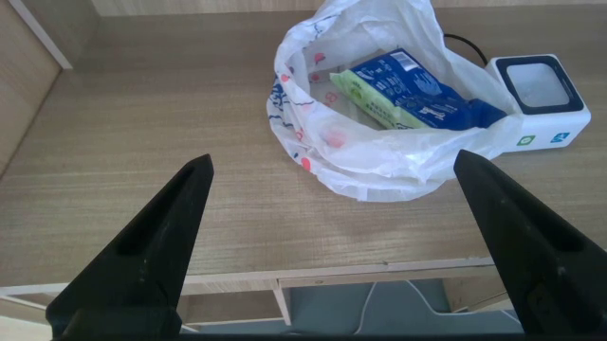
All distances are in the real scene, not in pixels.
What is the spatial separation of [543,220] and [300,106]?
276mm

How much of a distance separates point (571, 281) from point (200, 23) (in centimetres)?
60.2

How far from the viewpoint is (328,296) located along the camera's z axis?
990 millimetres

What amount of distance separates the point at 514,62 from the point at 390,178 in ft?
0.832

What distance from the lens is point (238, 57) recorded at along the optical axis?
494 millimetres

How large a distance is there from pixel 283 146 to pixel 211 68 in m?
0.197

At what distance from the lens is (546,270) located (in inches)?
2.92

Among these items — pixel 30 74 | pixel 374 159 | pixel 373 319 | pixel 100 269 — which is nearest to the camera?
pixel 100 269

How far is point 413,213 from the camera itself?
0.356 m

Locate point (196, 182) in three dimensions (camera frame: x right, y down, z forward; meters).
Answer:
(-0.036, 0.002, 0.106)

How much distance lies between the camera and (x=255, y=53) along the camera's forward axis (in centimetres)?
49.9

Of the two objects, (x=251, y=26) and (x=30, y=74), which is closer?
(x=30, y=74)

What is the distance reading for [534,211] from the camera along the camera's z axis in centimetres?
8.7

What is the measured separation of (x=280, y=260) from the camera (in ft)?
1.067

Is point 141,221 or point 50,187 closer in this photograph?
point 141,221

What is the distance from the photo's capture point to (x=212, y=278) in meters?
0.323

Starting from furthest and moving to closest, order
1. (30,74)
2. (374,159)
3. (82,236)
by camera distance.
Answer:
(30,74)
(82,236)
(374,159)

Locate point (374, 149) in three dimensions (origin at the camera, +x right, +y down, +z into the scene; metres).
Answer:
(0.067, -0.026, 0.295)

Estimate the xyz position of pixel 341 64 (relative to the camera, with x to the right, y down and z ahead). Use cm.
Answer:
(6.0, -17.2, 48.1)

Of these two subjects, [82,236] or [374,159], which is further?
[82,236]

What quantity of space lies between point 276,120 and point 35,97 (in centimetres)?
33.2

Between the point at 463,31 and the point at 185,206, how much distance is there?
619 millimetres

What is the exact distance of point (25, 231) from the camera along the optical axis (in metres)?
0.335
